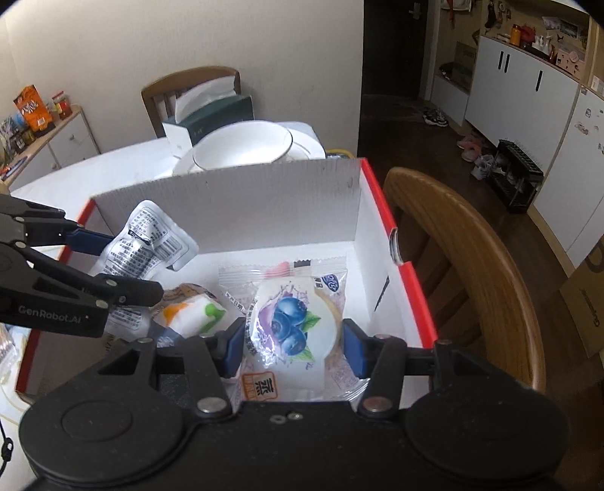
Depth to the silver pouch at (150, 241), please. Approximately 7.7 inches.
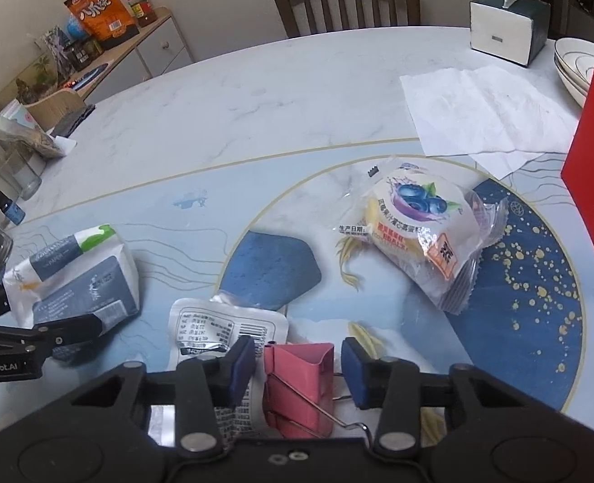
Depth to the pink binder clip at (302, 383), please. Approximately 4.9 inches.
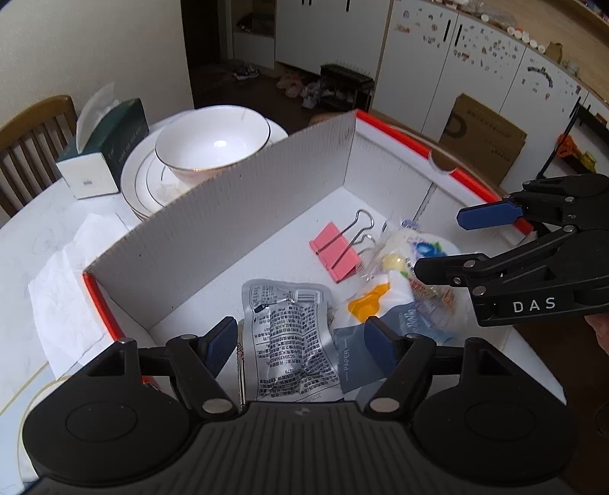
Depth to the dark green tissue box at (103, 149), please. Approximately 10.6 inches.
